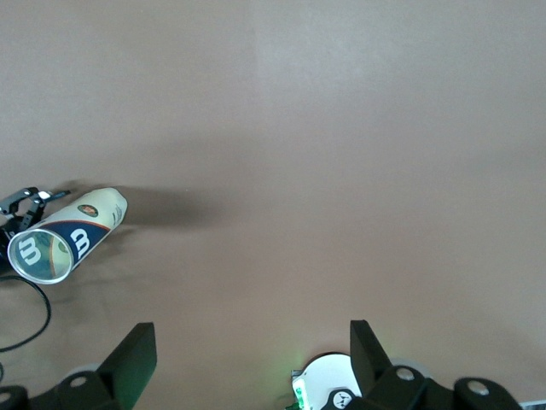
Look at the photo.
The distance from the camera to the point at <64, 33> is 20.2 inches.
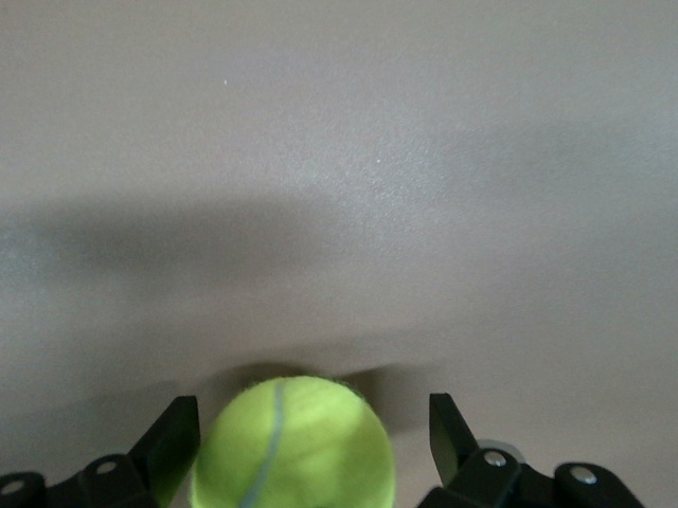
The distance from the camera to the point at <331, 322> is 6.8 inches.
